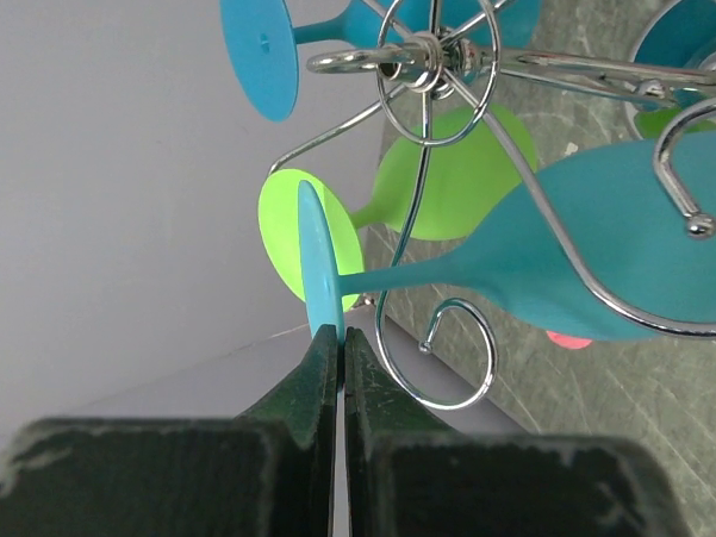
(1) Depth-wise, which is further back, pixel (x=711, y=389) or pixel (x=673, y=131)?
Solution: pixel (x=711, y=389)
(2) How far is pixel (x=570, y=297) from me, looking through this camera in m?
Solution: 0.156 metres
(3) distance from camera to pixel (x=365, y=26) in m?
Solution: 0.252 metres
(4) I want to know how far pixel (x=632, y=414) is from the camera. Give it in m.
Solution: 0.465 metres
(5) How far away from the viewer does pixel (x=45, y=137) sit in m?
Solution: 0.414 metres
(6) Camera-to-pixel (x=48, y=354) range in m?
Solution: 0.501 metres
